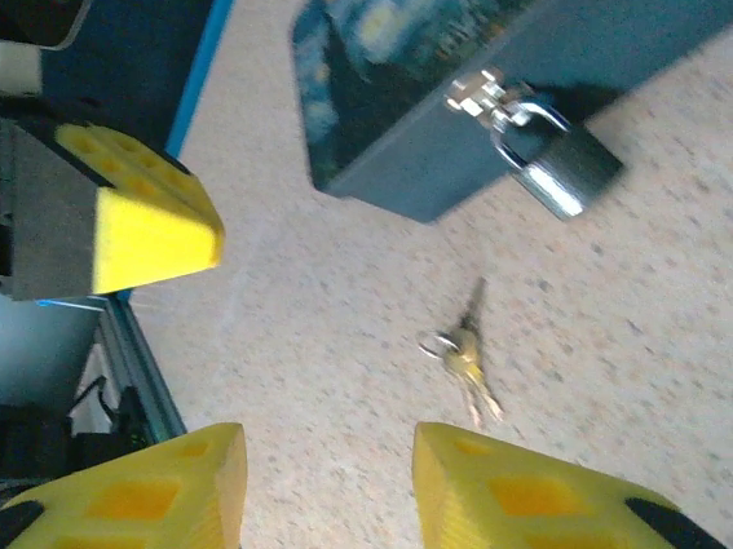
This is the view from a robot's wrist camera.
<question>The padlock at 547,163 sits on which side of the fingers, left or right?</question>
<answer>Right.</answer>
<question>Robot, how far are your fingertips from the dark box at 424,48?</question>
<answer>Approx. 16.2 centimetres.</answer>
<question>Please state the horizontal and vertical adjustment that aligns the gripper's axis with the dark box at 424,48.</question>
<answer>3.8 centimetres right, 5.9 centimetres up.</answer>
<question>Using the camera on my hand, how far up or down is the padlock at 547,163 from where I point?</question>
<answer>1.9 centimetres up.</answer>
